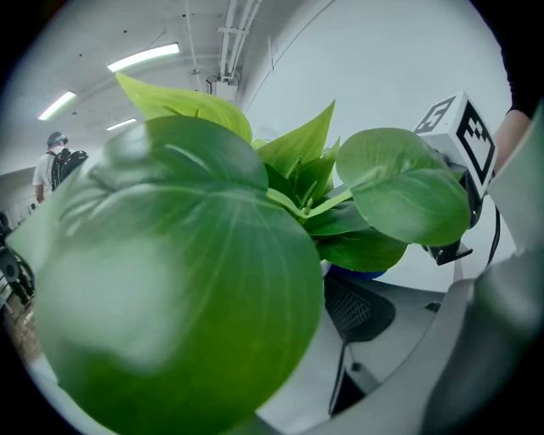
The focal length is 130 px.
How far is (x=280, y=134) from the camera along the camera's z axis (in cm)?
127.2

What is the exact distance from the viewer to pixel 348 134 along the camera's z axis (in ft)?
1.92

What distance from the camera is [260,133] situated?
1257 mm
